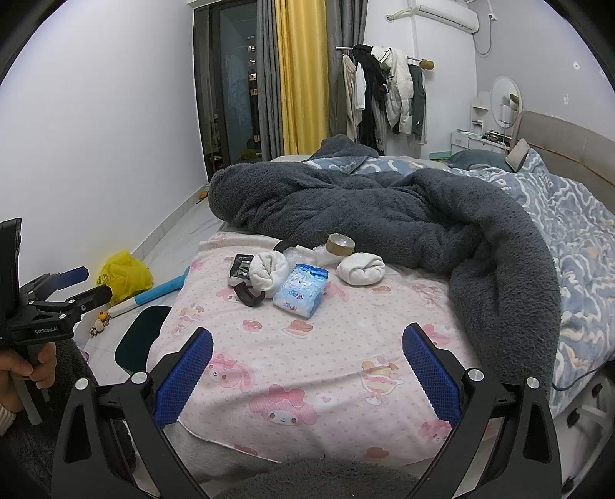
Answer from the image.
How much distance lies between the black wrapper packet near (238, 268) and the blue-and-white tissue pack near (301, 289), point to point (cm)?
12 cm

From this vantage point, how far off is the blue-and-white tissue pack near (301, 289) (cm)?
32 cm

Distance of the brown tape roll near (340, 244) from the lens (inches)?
15 in

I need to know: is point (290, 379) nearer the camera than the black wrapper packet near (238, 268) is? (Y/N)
Y

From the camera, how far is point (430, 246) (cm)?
37 cm

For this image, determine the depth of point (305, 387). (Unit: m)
0.22 m

